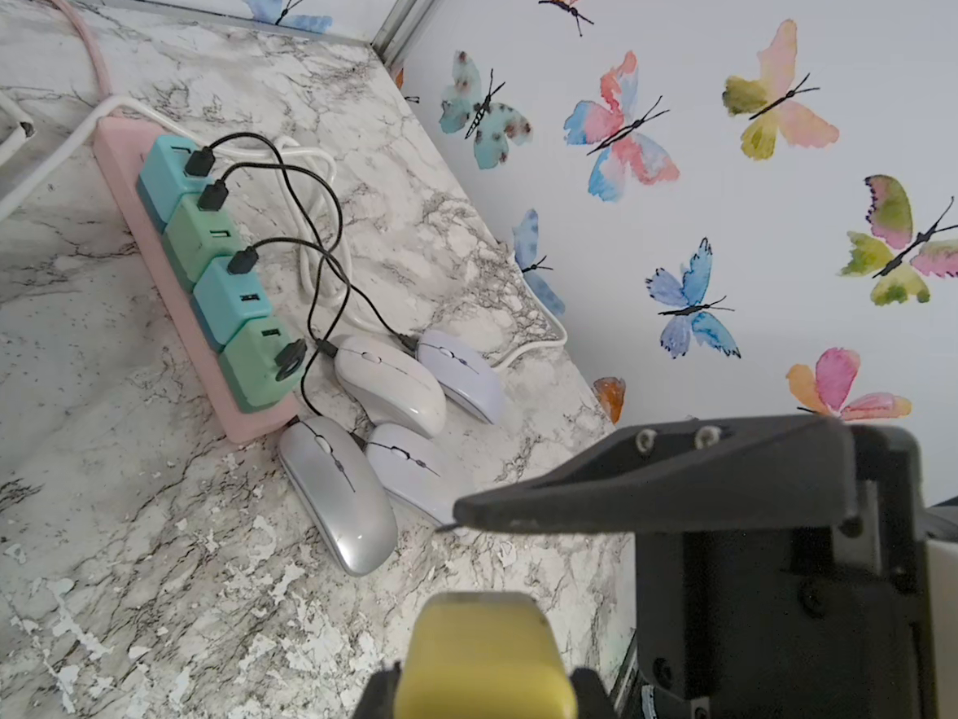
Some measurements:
Q: The silver mouse located at x=327, y=466 — how wide is it in reality? [cm] Tell me briefly.
A: Best guess: 5.3 centimetres.
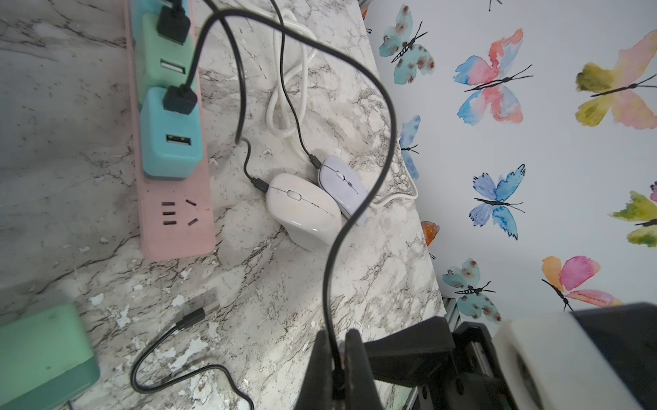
Q: The white mouse located at x=302, y=207 — how wide is it in reality? [cm] Tell me briefly.
A: Best guess: 6.1 centimetres.
